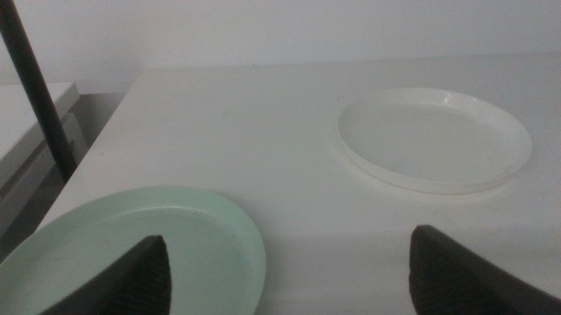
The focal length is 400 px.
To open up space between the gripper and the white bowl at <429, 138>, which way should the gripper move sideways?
left
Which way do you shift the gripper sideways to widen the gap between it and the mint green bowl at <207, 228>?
right
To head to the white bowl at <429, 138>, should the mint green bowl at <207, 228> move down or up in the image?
up
